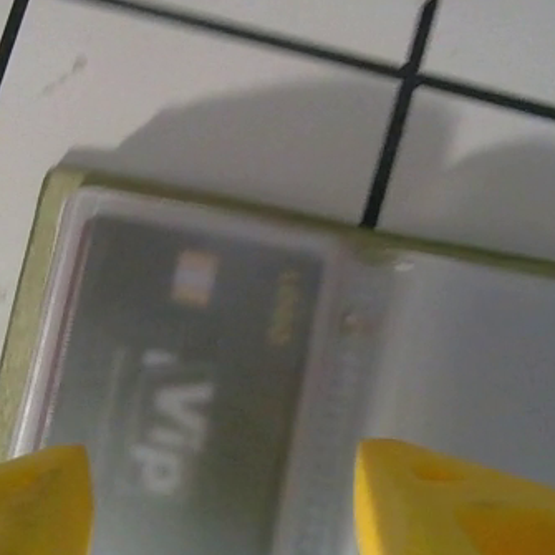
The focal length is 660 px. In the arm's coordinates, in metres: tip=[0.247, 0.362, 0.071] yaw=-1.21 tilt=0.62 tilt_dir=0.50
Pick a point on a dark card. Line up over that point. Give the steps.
Dark card: pixel (176, 398)
Going straight down, the gripper lands at: (244, 426)
Gap right in the picture ~ -0.016 m
Gap up in the picture ~ 0.006 m
Picture right, in the arm's axes = (cos(yaw), sin(yaw)) = (cos(-1.21), sin(-1.21)) = (0.353, -0.936)
Picture up, in the arm's axes = (-sin(yaw), cos(yaw)) = (0.936, 0.353)
Move = gap right * picture right + gap up * picture up = -0.016 * (0.353, -0.936) + 0.006 * (0.936, 0.353) = (0.000, 0.017) m
Target = tip + move = (0.247, 0.362) + (0.000, 0.017) = (0.247, 0.379) m
Length of the move = sqrt(0.000**2 + 0.017**2) = 0.017 m
Already lined up (within 0.02 m)? 0.017 < 0.02, so yes
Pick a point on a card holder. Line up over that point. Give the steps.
Card holder: pixel (28, 332)
Going straight down, the gripper lands at: (244, 426)
Gap right in the picture ~ -0.053 m
Gap up in the picture ~ 0.022 m
Picture right, in the arm's axes = (cos(yaw), sin(yaw)) = (cos(-1.21), sin(-1.21)) = (0.353, -0.936)
Picture up, in the arm's axes = (-sin(yaw), cos(yaw)) = (0.936, 0.353)
Move = gap right * picture right + gap up * picture up = -0.053 * (0.353, -0.936) + 0.022 * (0.936, 0.353) = (0.002, 0.057) m
Target = tip + move = (0.247, 0.362) + (0.002, 0.057) = (0.249, 0.419) m
Length of the move = sqrt(0.002**2 + 0.057**2) = 0.057 m
Already lined up (within 0.02 m)? 0.057 >= 0.02, so no
